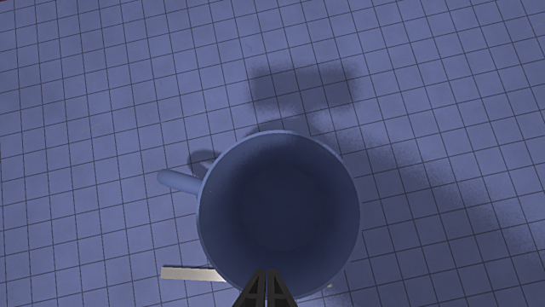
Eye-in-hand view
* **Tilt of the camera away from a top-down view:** 10°
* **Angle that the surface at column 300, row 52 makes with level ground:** 0°
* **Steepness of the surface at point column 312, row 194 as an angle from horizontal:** 0°
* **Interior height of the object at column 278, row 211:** 8.9 cm
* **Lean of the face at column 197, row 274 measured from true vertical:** 90°
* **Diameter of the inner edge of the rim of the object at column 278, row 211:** 8.0 cm
